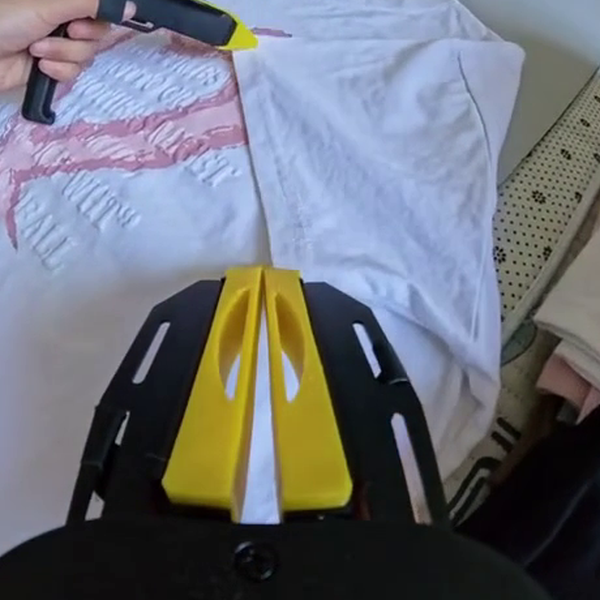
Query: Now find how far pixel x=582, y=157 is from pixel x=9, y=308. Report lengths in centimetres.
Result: 87.7 cm
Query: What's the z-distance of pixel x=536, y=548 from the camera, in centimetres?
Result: 23.1 cm
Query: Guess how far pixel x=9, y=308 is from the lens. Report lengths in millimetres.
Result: 378 mm
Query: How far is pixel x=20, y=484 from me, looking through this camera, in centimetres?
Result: 30.8 cm
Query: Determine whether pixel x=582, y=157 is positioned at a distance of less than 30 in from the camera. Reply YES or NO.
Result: YES
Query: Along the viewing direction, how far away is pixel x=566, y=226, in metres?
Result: 0.434 m
